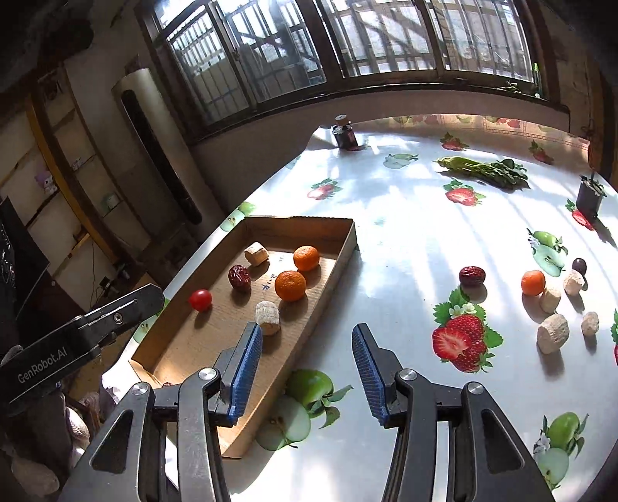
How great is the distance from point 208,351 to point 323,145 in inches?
24.20

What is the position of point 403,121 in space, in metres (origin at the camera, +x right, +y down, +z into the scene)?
(0.276, -0.407, 0.532)

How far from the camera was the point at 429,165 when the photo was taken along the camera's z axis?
409 mm

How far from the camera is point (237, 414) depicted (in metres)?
0.07

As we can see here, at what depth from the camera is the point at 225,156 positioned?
1671 millimetres

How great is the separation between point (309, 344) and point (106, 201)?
1957 mm

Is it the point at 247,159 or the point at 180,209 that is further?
the point at 180,209

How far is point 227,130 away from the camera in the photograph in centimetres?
147.7

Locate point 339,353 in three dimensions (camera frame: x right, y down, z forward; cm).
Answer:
(3.3, 8.3, 21.4)

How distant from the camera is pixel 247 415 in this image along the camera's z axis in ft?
0.62

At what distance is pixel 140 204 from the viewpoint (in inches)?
59.95

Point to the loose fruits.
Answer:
[532,282]

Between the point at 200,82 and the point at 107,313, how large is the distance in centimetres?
218.3

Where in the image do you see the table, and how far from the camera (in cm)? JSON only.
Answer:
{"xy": [405, 216], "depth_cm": 32.1}

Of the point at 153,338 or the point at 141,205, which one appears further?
the point at 141,205

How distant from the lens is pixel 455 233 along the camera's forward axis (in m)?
0.27

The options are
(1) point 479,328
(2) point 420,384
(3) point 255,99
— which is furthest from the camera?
(3) point 255,99

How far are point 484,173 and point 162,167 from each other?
194.7 centimetres

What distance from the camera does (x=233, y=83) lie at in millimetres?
1339
